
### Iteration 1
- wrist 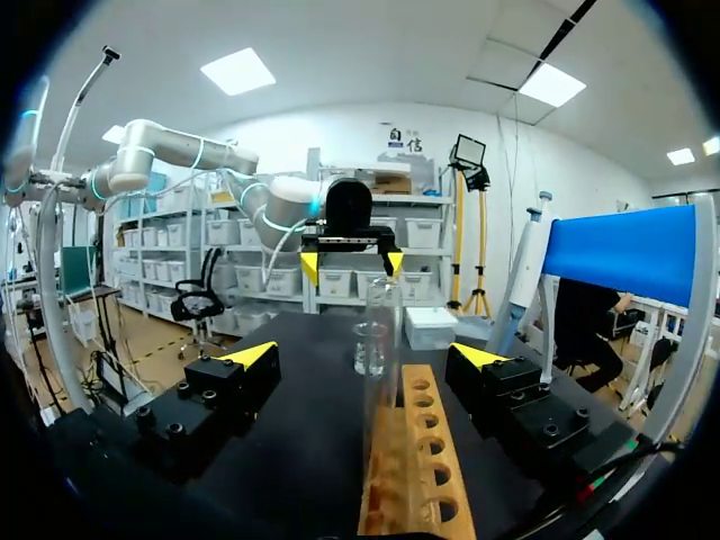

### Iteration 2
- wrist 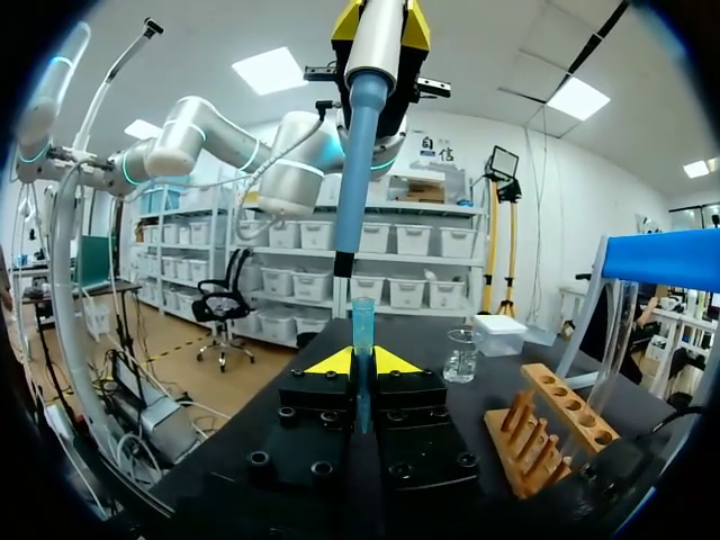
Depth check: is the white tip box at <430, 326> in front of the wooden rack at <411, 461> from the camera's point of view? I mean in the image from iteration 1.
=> No.
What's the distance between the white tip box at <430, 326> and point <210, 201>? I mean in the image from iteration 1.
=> 245 cm.
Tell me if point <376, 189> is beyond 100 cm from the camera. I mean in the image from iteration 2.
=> Yes.
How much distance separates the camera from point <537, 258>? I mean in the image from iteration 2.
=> 206 cm.
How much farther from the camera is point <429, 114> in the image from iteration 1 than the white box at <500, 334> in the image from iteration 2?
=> 179 cm.
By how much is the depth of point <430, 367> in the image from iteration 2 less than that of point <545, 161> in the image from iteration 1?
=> 173 cm.
